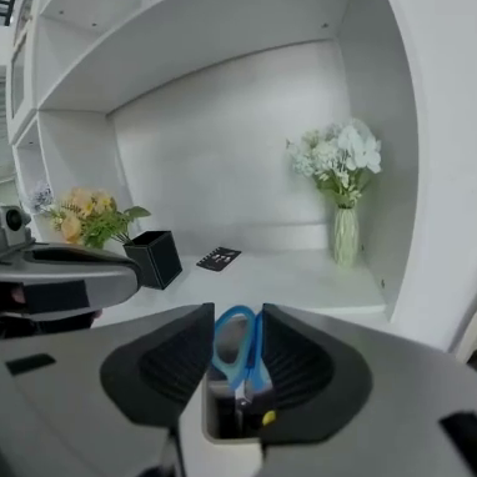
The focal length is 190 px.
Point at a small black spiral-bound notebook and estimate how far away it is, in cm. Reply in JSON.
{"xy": [219, 259], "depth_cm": 48.0}
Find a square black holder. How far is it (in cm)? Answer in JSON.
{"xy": [155, 257], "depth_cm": 40.5}
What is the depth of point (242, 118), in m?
0.43
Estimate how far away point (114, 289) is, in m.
0.11
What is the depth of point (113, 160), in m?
0.55
